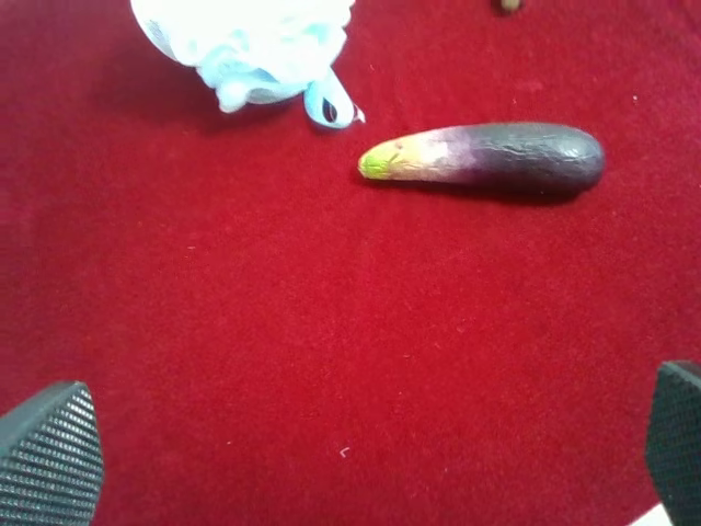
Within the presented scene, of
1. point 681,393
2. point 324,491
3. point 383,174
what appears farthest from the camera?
point 383,174

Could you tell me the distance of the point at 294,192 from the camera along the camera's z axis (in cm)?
46.8

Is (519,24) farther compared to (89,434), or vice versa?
(519,24)

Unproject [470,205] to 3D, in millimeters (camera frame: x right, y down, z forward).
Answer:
(79, -40, 456)

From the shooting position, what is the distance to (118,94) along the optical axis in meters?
0.521

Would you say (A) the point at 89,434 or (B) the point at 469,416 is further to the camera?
(B) the point at 469,416

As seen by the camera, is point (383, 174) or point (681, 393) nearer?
point (681, 393)

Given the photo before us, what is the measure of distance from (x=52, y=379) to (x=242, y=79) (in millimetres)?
231

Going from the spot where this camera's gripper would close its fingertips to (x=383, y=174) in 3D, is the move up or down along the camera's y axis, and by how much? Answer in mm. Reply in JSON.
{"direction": "up", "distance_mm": 89}

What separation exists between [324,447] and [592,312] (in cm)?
18.2

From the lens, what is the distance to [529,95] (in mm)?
501

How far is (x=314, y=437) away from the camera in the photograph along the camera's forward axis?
38.3cm

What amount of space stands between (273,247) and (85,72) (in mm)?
229

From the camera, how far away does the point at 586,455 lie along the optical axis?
1.218 ft

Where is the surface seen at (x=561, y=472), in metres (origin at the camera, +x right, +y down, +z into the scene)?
(0.113, 0.114, 0.367)

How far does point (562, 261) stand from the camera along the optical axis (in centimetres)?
43.1

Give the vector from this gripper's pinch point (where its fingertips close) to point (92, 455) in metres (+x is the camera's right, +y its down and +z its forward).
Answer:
(-0.049, 0.005, -0.003)

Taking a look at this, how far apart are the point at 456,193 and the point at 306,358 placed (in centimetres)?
15.6

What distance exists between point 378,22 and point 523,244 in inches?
9.14

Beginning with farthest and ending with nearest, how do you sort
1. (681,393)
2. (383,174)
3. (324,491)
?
(383,174) > (324,491) > (681,393)

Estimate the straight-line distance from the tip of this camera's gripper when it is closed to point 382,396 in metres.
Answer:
0.278

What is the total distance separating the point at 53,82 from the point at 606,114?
423mm

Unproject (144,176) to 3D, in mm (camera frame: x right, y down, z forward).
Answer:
(-150, -63, 481)

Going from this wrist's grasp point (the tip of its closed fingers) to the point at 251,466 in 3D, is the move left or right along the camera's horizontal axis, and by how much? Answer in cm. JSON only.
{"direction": "left", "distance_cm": 6.1}

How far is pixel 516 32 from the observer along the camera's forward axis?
0.534 meters

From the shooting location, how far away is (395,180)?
469mm

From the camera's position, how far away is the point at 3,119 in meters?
0.514
